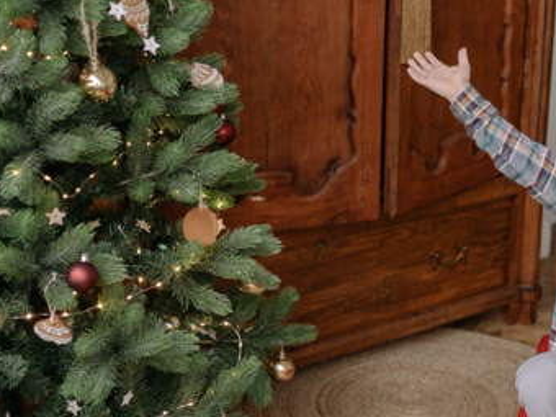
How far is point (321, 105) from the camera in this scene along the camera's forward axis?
2.67 metres

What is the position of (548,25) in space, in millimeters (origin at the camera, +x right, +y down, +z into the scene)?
(750, -507, 3027)

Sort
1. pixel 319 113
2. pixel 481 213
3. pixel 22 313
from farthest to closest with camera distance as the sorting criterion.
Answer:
1. pixel 481 213
2. pixel 319 113
3. pixel 22 313

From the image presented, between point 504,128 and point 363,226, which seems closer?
point 504,128

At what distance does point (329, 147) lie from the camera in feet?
8.94

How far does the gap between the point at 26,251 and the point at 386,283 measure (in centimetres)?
134

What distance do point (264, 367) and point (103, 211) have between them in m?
0.48

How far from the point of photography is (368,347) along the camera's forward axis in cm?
315

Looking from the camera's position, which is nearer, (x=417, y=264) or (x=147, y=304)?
(x=147, y=304)

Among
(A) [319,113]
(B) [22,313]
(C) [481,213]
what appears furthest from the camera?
(C) [481,213]

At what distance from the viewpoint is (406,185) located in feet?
9.39

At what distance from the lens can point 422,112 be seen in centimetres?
285

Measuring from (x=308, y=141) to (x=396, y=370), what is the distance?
2.56 ft

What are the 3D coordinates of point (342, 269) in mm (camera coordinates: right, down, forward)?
(171, 159, 2939)

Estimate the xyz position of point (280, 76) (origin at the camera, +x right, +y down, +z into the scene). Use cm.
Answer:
(1, -31, 260)

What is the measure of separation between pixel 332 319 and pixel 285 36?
32.0 inches

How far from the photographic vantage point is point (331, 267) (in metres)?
2.91

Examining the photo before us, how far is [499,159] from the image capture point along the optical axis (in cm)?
235

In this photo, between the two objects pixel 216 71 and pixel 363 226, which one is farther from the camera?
pixel 363 226

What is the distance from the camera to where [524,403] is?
2.16m

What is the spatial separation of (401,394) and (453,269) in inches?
16.7

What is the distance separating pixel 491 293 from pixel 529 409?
1171 millimetres

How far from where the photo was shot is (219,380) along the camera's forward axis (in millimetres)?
2126
